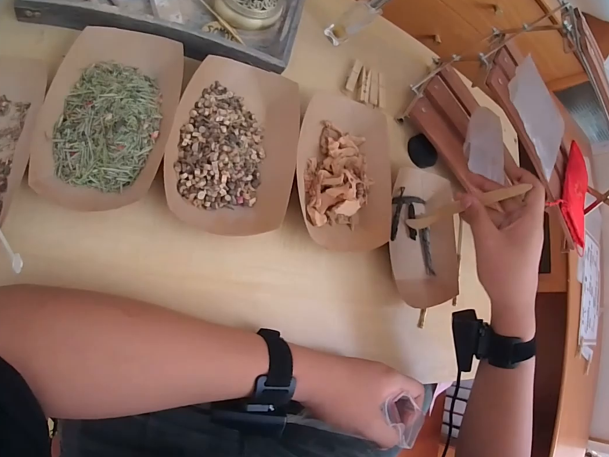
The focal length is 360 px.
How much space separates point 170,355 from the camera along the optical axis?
0.746 ft

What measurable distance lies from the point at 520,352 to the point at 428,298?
14.2 centimetres

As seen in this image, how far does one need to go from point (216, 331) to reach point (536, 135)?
38.4 centimetres

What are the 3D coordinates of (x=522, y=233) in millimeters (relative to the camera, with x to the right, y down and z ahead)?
(224, 0, 321)

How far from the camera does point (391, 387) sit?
12.03 inches

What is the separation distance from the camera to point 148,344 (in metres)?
0.221

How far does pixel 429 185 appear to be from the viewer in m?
0.458

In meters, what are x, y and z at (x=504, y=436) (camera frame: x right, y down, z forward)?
(0.218, 0.226, 0.297)

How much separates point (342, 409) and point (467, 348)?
0.167 metres

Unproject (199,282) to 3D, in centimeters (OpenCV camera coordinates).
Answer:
(-9.6, 4.7, 31.3)

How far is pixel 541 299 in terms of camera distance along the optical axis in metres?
0.697

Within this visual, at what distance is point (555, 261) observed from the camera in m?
0.671

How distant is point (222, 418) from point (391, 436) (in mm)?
156

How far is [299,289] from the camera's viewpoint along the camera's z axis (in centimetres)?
36.1

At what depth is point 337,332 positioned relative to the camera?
0.393 meters

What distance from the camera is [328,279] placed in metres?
0.380
